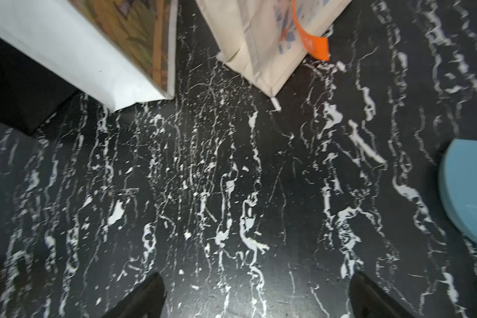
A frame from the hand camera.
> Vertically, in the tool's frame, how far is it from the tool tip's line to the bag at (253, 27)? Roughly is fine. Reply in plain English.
Estimate: 133 mm up.
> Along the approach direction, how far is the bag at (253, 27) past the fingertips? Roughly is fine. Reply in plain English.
Approx. 229 mm.
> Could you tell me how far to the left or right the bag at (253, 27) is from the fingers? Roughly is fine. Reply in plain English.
Approximately 8 mm to the left.
